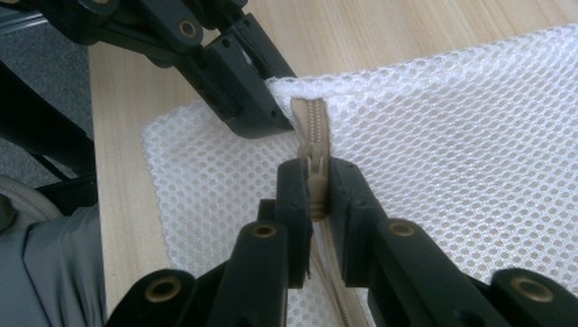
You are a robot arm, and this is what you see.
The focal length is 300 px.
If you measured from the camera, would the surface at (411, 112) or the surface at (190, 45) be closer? The surface at (190, 45)
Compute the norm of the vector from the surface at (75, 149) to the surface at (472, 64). 0.372m
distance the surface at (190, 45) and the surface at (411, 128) 0.100m
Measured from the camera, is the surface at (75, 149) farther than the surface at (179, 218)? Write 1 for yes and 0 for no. 1
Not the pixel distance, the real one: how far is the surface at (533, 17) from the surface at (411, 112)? 0.090m
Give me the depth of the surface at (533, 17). 0.153m
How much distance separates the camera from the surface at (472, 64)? 0.138m
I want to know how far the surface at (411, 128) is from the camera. 0.136m
